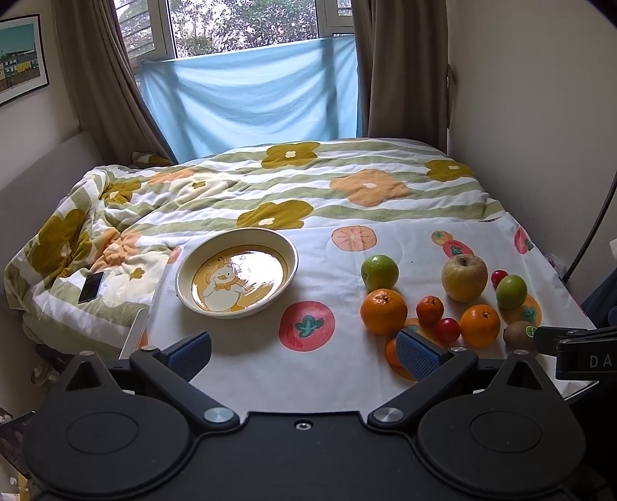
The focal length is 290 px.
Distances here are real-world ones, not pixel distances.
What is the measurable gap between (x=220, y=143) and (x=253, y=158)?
1.569 ft

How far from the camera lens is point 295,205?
94.3 cm

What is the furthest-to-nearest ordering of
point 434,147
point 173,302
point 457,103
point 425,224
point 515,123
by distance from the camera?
point 434,147 > point 457,103 > point 515,123 > point 425,224 > point 173,302

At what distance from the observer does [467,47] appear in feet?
2.986

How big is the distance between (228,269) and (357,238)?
0.769 ft

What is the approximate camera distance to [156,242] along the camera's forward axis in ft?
2.970

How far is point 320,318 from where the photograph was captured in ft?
1.289

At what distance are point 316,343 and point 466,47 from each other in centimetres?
150.9

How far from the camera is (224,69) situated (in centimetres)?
131.3

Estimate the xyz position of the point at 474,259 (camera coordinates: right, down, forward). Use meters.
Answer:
(0.246, -0.011, 0.363)

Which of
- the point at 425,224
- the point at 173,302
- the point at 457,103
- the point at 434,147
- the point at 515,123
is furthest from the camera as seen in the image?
the point at 434,147

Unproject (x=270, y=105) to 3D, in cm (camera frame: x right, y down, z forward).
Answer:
(-19.2, -94.6, 148.7)

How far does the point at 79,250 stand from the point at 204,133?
42.79 inches

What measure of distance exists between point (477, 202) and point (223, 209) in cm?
90.2

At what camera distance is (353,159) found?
1176 mm

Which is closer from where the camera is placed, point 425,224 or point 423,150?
point 425,224

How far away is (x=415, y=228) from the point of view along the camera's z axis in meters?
0.522

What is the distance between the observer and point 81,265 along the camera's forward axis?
80.6 centimetres

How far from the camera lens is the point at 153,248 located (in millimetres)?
878

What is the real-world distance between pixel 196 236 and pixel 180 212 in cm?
21.5

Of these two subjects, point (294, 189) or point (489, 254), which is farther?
point (294, 189)

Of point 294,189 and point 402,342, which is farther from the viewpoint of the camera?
point 294,189

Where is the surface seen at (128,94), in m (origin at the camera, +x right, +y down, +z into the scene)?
(-1.014, -1.002, 1.211)
